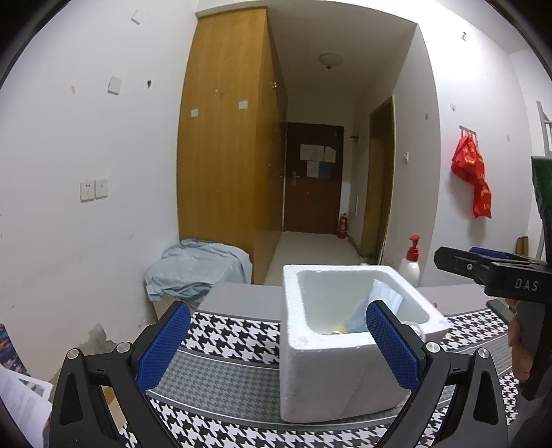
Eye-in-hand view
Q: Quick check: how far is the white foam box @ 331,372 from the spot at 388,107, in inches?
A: It's about 100.7 inches.
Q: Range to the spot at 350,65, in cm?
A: It's 184.8 centimetres away.
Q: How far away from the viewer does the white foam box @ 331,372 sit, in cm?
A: I'd estimate 16.1 centimetres.
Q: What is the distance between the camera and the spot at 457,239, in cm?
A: It's 116.8 centimetres away.
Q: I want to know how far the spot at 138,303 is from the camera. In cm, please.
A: That's 101.5 centimetres.
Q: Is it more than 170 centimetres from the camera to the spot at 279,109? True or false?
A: True.
